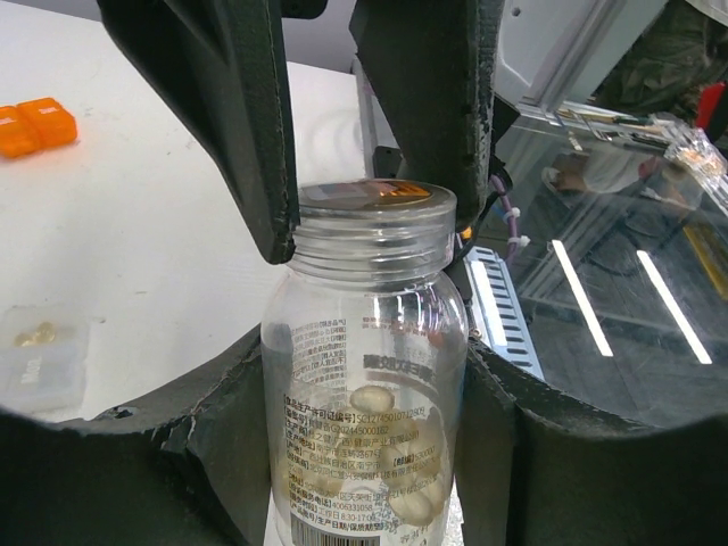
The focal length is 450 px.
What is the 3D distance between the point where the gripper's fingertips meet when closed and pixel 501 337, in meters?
0.235

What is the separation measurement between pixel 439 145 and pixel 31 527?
0.330 feet

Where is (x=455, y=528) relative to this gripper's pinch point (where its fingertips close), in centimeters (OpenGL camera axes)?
(5.2, -12.6, -10.5)

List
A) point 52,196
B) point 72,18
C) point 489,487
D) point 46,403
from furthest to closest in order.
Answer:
1. point 72,18
2. point 52,196
3. point 46,403
4. point 489,487

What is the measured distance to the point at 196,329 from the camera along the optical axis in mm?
292

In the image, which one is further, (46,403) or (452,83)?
(46,403)

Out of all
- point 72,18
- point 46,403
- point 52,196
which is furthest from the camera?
point 72,18

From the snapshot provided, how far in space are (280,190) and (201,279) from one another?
257 millimetres

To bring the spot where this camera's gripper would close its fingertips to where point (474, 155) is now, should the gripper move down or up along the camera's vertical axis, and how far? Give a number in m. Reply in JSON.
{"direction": "up", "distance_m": 0.046}

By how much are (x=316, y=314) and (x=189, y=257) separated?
26.1 centimetres

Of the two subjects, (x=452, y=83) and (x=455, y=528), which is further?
(x=455, y=528)

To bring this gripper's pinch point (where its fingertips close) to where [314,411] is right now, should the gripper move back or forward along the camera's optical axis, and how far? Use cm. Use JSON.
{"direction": "back", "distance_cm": 5.2}

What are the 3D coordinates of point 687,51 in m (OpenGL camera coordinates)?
(1.041, 0.727, -1.422)

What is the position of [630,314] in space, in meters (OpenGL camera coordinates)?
(0.250, -0.035, -0.415)

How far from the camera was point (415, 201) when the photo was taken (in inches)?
3.64

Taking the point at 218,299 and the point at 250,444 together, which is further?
the point at 218,299

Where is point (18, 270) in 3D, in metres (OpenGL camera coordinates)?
(-0.225, 0.005, -0.287)

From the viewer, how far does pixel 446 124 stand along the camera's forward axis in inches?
4.14

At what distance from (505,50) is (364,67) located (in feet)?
1.883

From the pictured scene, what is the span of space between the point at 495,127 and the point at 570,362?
0.194 metres

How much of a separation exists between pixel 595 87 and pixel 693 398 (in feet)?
1.705

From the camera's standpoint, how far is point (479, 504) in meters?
0.096

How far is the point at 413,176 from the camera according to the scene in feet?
0.400

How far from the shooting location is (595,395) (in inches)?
13.50

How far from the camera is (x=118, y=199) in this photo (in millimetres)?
346

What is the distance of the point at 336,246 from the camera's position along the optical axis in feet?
0.289

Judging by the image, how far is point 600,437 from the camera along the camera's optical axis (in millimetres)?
47
